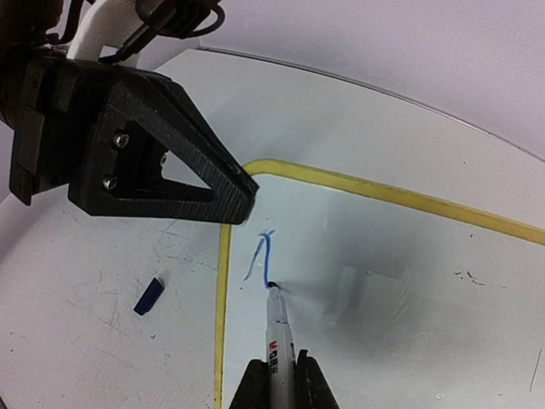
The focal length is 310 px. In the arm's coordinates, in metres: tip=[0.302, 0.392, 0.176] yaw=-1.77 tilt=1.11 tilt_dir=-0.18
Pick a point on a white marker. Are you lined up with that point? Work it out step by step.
White marker: at (279, 334)
Going straight down, the gripper lands at: (295, 403)
Error right in the image ~ -0.003 m
Error up in the image ~ 0.015 m
Image right, in the arm's axes = (cos(yaw), sin(yaw)) = (cos(-1.77), sin(-1.77)) = (-0.198, -0.980)
Image up, in the arm's axes = (-sin(yaw), cos(yaw)) = (0.980, -0.198)
Move = error right * image right + error up * image up = -0.003 * (-0.198, -0.980) + 0.015 * (0.980, -0.198) = (0.015, 0.000) m
Goal = tip + move = (0.302, 0.392) + (0.015, 0.000) = (0.317, 0.392) m
Distance to move = sqrt(0.015**2 + 0.000**2) = 0.015 m
Lined up (within 0.02 m)? 0.015 < 0.02, so yes
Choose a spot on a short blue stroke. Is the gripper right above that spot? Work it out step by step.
Short blue stroke: at (267, 255)
Going straight down, the gripper lands at: (295, 403)
Error right in the image ~ -0.009 m
Error up in the image ~ 0.054 m
Image right, in the arm's axes = (cos(yaw), sin(yaw)) = (cos(-1.77), sin(-1.77)) = (-0.198, -0.980)
Image up, in the arm's axes = (-sin(yaw), cos(yaw)) = (0.980, -0.198)
Move = error right * image right + error up * image up = -0.009 * (-0.198, -0.980) + 0.054 * (0.980, -0.198) = (0.055, -0.002) m
Goal = tip + move = (0.302, 0.392) + (0.055, -0.002) = (0.357, 0.390) m
Distance to move = sqrt(0.055**2 + (-0.002)**2) = 0.055 m
Lined up (within 0.02 m)? 0.055 >= 0.02, so no
